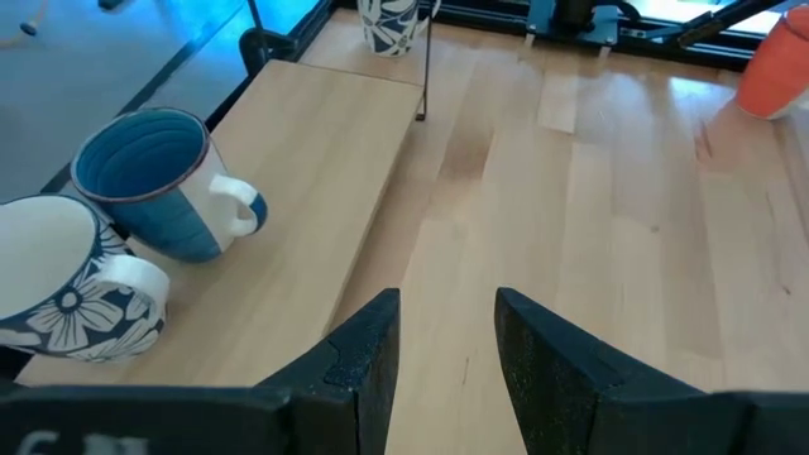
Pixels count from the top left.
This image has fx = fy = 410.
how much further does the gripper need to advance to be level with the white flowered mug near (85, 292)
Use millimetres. Around 102 millimetres
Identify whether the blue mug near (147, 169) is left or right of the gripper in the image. Left
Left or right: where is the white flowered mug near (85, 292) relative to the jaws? Left
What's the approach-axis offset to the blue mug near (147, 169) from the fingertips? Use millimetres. Around 209 millimetres
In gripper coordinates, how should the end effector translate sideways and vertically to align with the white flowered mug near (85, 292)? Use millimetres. Left by 189 millimetres, down by 53 millimetres
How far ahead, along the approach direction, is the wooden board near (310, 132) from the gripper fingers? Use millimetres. Around 341 millimetres
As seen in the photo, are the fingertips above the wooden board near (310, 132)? No
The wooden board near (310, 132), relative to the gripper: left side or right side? Left
